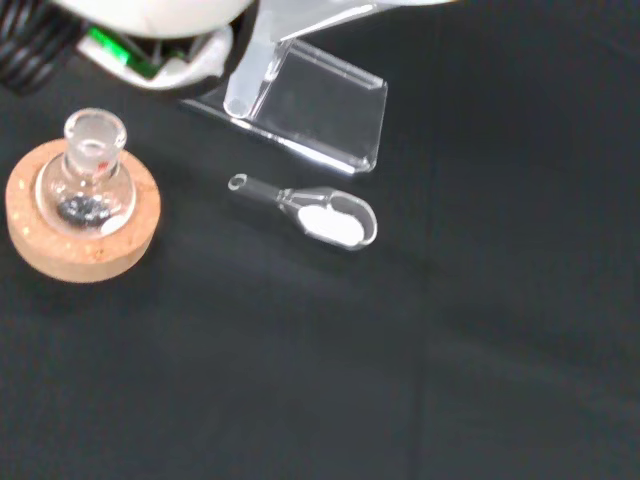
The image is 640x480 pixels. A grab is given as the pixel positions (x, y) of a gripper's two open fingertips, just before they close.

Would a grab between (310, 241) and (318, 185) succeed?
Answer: Yes

